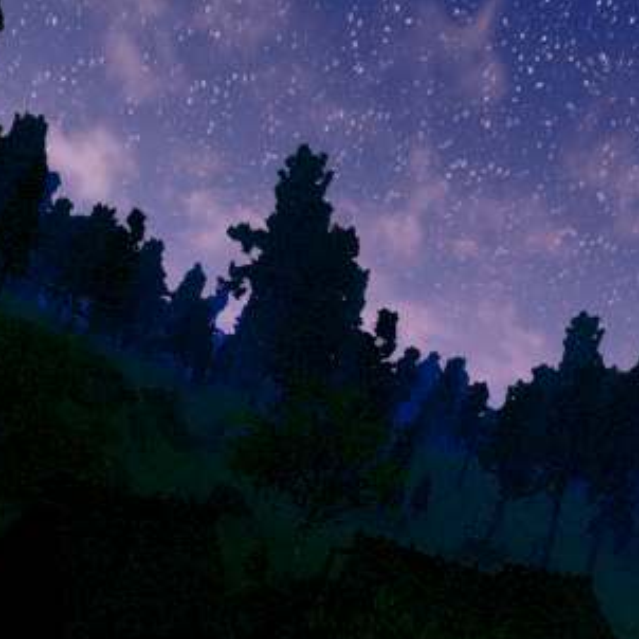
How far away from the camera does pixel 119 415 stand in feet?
240

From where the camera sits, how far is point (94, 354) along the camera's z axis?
2906 inches

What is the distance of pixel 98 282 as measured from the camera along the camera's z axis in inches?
3082

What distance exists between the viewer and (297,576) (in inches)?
2232

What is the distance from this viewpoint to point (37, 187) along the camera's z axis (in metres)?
74.6

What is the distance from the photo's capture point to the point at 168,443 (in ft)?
265

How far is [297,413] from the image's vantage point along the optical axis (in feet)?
158
